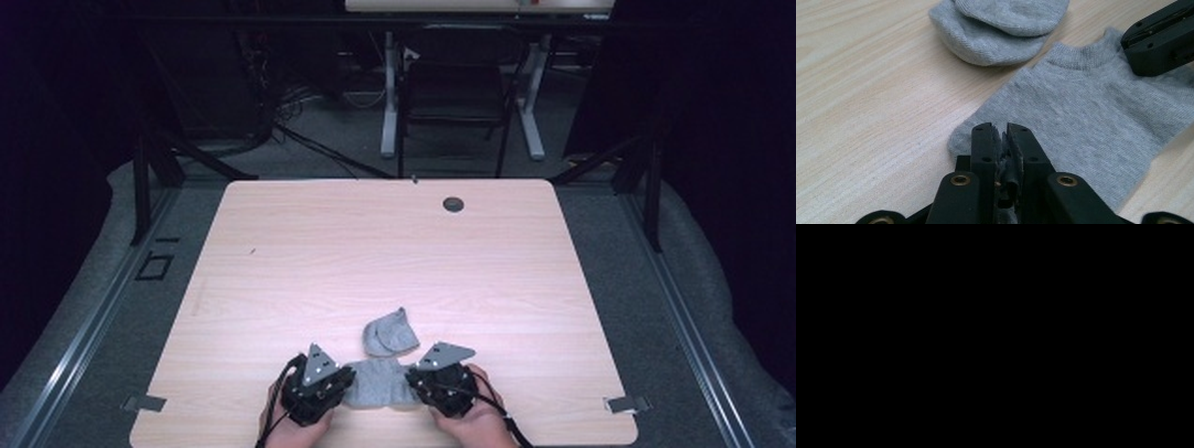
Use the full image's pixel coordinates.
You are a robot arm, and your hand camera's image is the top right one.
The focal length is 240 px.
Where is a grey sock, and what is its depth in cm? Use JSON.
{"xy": [1099, 122], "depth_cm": 12.8}
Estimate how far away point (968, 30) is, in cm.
15.0
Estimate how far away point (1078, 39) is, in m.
0.161
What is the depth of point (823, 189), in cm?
10.8
